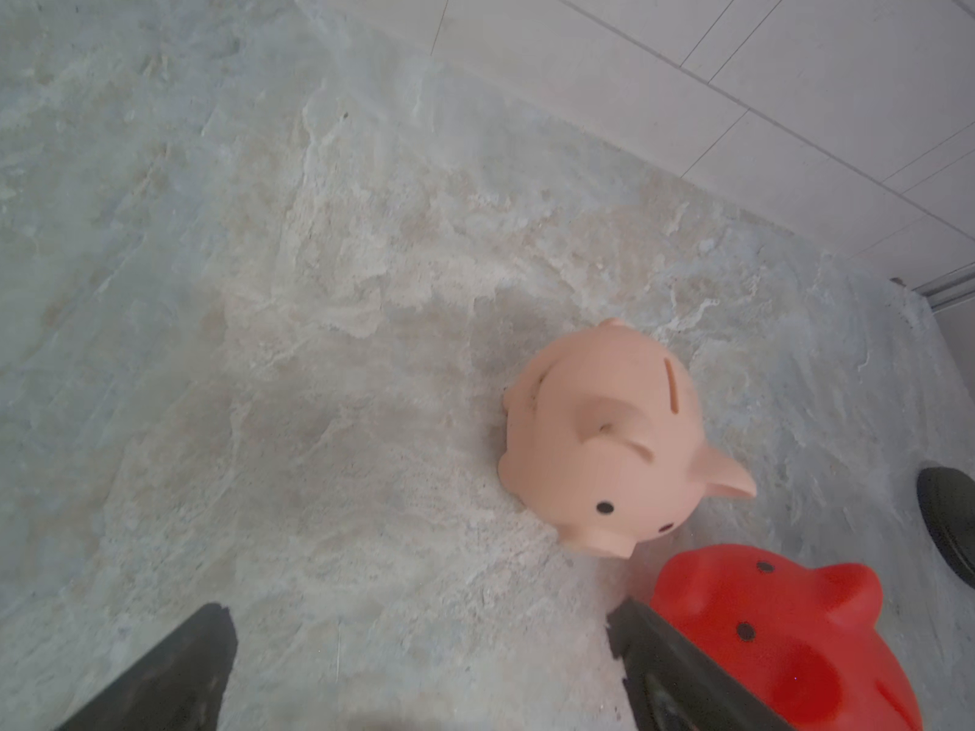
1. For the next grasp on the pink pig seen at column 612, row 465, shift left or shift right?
Right.
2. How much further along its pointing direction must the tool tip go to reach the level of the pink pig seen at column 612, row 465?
Approx. 0.088 metres.
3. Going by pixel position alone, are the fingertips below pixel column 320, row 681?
No.
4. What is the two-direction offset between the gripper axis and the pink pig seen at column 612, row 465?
0.085 metres to the right, then 0.027 metres down.
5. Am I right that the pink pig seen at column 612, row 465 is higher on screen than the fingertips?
Yes.
